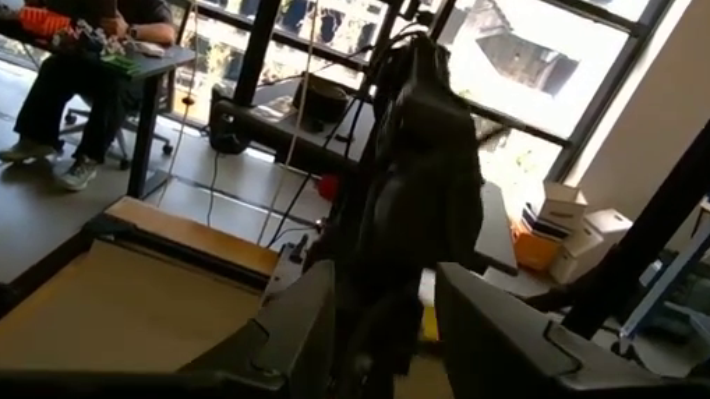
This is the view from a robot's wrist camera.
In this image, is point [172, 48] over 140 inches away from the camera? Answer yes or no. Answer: No
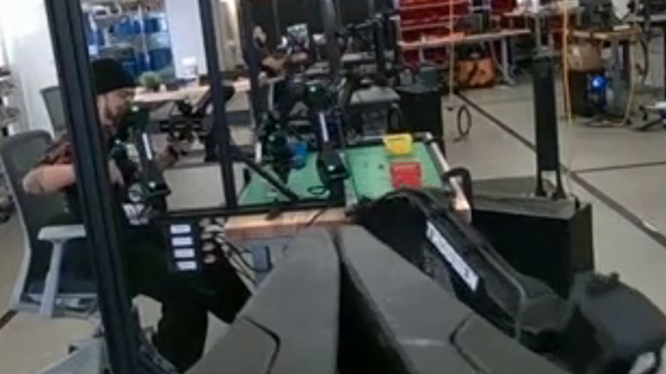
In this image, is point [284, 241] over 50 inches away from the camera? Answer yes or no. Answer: Yes
